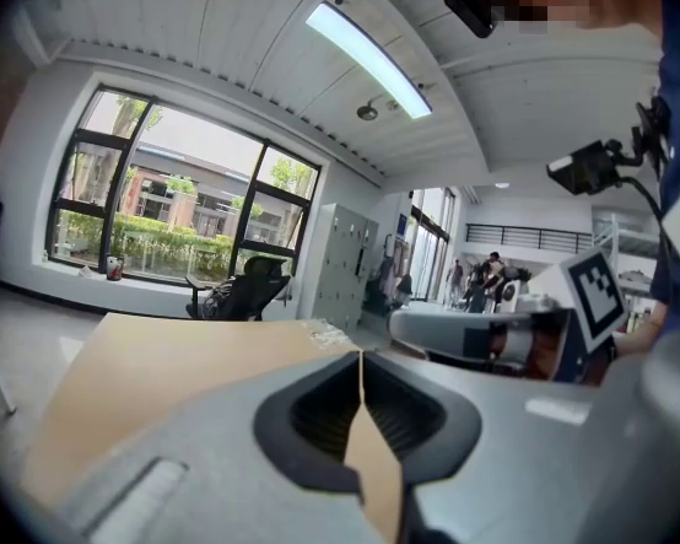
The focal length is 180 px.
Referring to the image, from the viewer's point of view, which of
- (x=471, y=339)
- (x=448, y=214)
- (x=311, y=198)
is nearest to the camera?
(x=471, y=339)

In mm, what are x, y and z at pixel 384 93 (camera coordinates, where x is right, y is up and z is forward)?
(410, 1712, 1289)

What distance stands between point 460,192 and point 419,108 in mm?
3885

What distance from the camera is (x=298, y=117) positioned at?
1894mm

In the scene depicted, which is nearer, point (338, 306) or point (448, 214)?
point (338, 306)

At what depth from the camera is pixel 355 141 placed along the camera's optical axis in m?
2.243

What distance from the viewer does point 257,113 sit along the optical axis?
164.0 cm

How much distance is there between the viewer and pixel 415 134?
1758 millimetres

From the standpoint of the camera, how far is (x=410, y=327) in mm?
120

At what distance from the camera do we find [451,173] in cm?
209.9

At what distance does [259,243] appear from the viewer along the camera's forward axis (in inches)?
94.53

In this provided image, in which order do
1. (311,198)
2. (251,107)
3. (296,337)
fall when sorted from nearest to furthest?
(296,337)
(251,107)
(311,198)

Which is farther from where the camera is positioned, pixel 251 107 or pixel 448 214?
pixel 448 214

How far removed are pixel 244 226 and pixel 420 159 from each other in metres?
2.608

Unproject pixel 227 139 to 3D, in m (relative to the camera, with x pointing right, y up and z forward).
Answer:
(-1.471, 1.671, 1.838)

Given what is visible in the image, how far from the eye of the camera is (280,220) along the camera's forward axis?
100.67 inches

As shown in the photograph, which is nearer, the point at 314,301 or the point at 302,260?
the point at 314,301

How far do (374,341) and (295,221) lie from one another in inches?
83.93

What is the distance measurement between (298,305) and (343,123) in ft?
8.111

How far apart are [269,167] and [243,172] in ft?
1.190

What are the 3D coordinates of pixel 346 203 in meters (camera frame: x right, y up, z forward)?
(0.101, 1.093, 2.793)

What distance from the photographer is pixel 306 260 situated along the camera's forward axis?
2.529m

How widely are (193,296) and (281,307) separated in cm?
132.9
